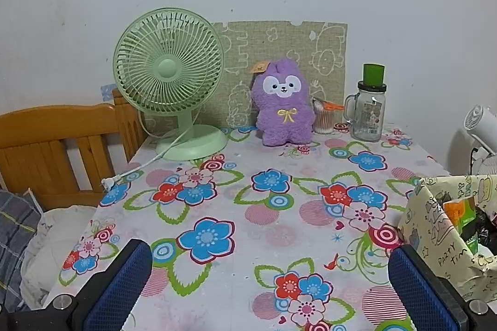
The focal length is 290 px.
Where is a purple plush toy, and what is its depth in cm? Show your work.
Pixel: (283, 103)
Edge pixels: (256, 108), (309, 98)
Apparent size = √((309 - 256)² + (108 - 98)²) = 54 px
Actual size ≈ 13.1 cm
Distance from the camera = focal length × actual size / apparent size = 290 × 13.1 / 54 = 70.4 cm
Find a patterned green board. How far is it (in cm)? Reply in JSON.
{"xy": [289, 46], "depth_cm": 70.6}
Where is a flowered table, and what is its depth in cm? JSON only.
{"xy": [247, 254], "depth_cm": 37.0}
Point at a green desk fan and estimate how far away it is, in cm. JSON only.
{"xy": [169, 69], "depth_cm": 47.9}
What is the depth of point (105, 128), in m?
0.712
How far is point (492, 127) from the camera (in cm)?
66.4
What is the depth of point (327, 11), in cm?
66.7
